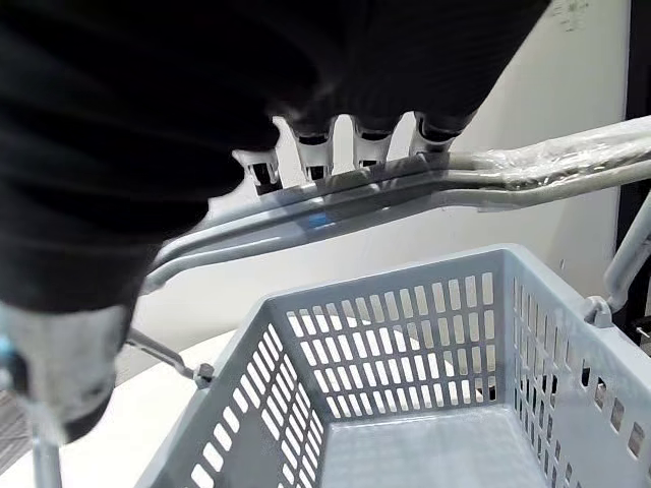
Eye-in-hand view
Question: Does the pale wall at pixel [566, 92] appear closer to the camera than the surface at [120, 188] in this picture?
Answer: No

